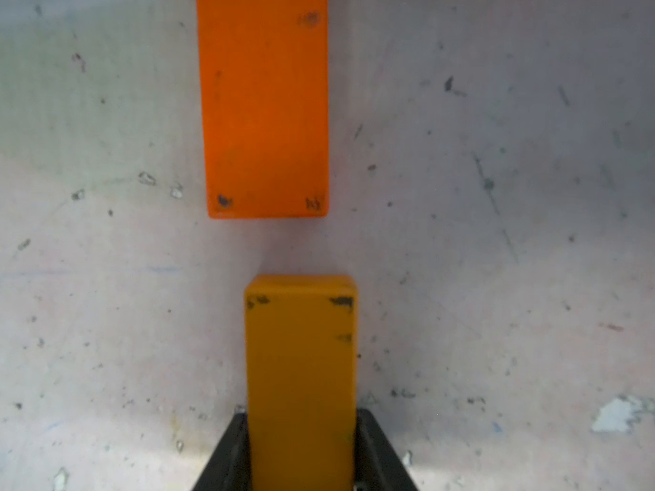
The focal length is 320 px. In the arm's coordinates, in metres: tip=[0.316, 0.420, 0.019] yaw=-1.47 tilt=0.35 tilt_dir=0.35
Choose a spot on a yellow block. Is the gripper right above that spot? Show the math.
Yellow block: pixel (323, 385)
Spot straight below the gripper: (296, 423)
Offset right in the image ≈ 0.007 m
Offset up in the image ≈ 0.019 m
Image right, in the arm's axes = (cos(yaw), sin(yaw)) = (cos(-1.47), sin(-1.47)) = (0.101, -0.995)
Image up, in the arm's axes = (-sin(yaw), cos(yaw)) = (0.995, 0.101)
Move = offset right × image right + offset up × image up = 0.007 × (0.101, -0.995) + 0.019 × (0.995, 0.101) = (0.020, -0.005) m
Goal = tip + move = (0.316, 0.420) + (0.020, -0.005) = (0.336, 0.415) m
Length of the move = √(0.020² + (-0.005)²) = 0.021 m
Lined up (within 0.02 m)? 0.021 ≥ 0.02, so no
